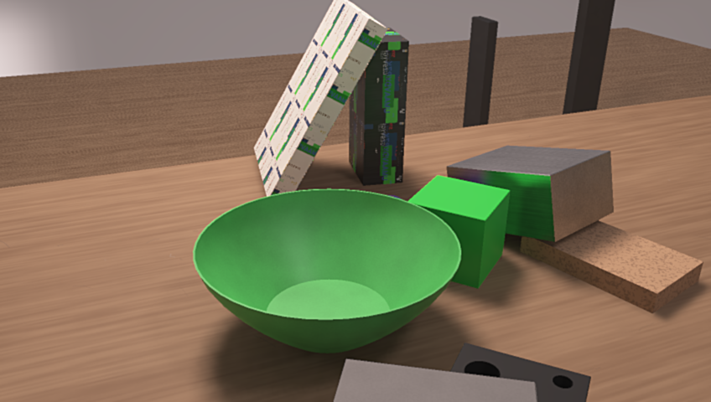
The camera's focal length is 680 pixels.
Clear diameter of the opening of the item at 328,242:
15.5 centimetres
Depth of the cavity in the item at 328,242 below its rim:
4.9 centimetres
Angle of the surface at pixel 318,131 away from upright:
0°
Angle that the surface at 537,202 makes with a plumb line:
0°
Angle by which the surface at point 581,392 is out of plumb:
90°
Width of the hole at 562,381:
1.0 centimetres
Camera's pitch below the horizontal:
25°
